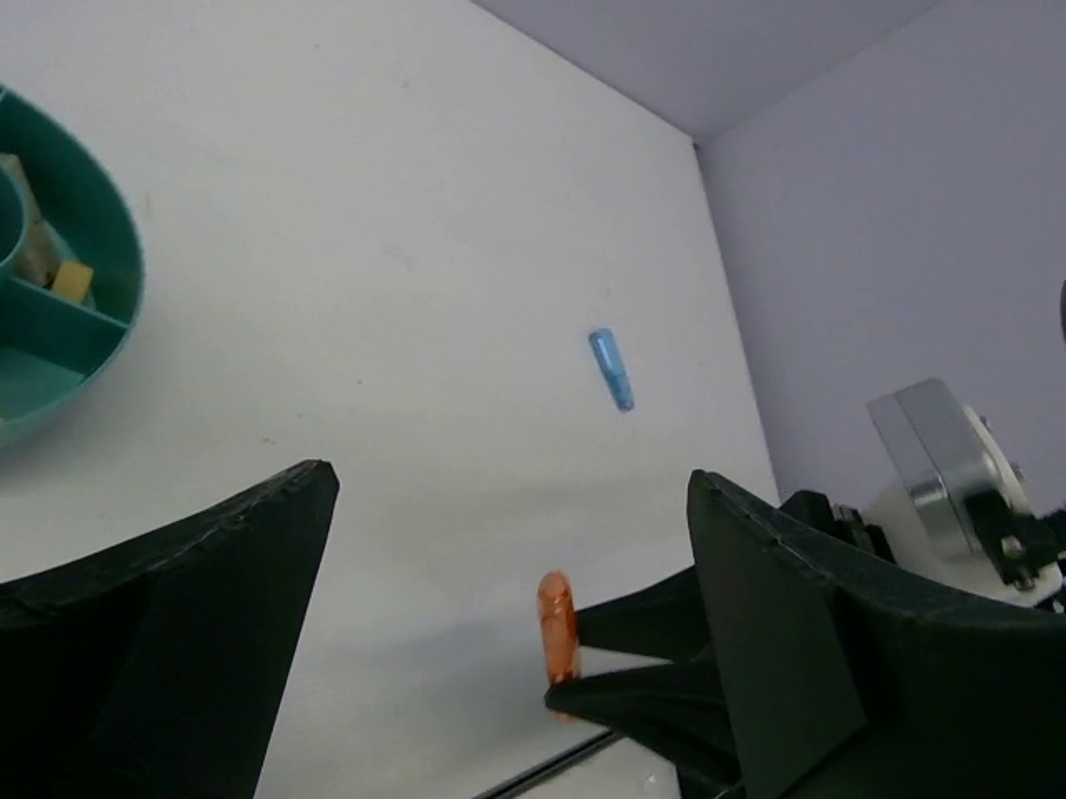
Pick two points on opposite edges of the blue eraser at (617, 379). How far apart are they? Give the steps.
Actual size ≈ 8.2 cm
Edges: (598, 330), (629, 407)
Size in the image = √((629 − 598)² + (407 − 330)²) = 83 px
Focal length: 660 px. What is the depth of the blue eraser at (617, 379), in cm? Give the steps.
Depth = focal length × actual size / size in the image = 660 × 8.2 / 83 = 65.2 cm
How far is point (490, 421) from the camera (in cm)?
51.9
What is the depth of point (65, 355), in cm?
28.8
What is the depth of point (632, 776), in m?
0.525
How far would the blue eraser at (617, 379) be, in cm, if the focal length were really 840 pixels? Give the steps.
Depth = focal length × actual size / size in the image = 840 × 8.2 / 83 = 83.0 cm
